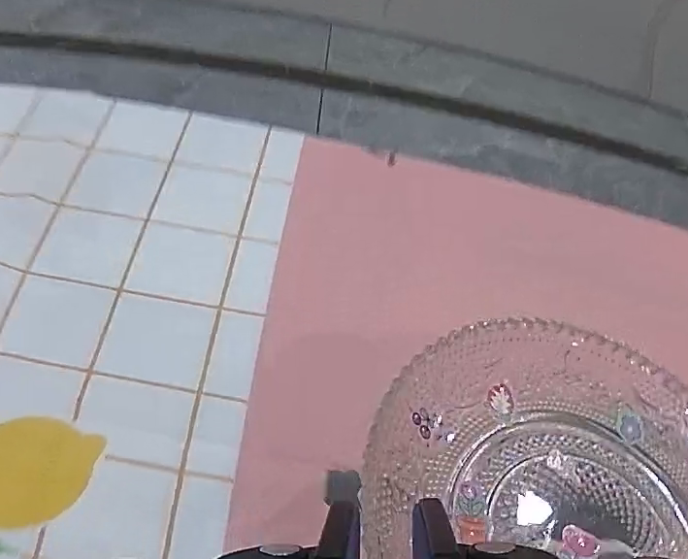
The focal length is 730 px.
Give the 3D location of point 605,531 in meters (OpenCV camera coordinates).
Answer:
(0.072, 0.070, 0.184)

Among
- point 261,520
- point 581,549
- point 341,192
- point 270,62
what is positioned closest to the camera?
point 581,549

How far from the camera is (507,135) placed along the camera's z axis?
1.250m

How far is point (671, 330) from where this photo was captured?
39.2 centimetres

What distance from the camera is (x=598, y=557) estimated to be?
0.180 metres

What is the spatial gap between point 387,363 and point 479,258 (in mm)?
96

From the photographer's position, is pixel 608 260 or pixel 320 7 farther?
pixel 320 7

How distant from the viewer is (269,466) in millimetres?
288

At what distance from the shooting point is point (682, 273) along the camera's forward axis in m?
0.429

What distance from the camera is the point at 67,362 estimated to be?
30.1cm

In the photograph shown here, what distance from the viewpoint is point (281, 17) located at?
136.5 centimetres

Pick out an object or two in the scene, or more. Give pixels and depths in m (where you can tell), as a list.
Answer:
- pink mat [490,261]: 0.395 m
- clear beaded glass plate [568,436]
- white checked lemon cloth [24,300]: 0.318 m

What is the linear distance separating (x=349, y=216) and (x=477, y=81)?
1.055 meters

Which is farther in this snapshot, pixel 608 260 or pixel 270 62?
pixel 270 62

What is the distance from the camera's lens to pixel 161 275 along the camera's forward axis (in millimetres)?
344

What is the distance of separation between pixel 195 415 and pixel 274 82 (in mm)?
996

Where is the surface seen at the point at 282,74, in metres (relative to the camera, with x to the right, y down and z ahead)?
(-0.109, -0.359, 1.233)
